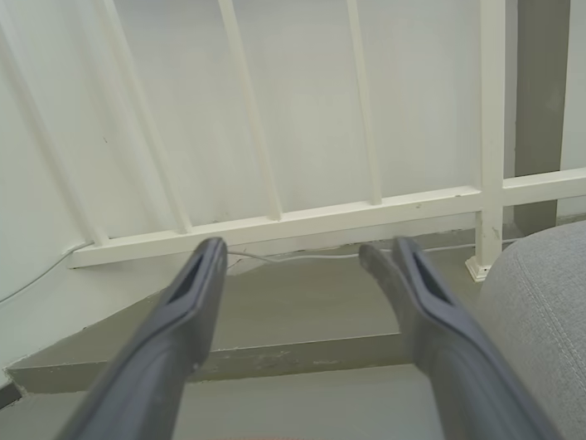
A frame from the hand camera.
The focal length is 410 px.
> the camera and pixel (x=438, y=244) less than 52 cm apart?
Nope
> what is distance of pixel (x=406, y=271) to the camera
9.7 cm
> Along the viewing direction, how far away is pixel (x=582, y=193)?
71.3 cm
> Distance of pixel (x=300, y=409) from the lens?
71.1 cm
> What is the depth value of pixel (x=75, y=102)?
82.6 cm
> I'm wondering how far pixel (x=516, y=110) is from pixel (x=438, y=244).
35.3 cm
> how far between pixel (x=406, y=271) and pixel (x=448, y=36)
93.6 cm
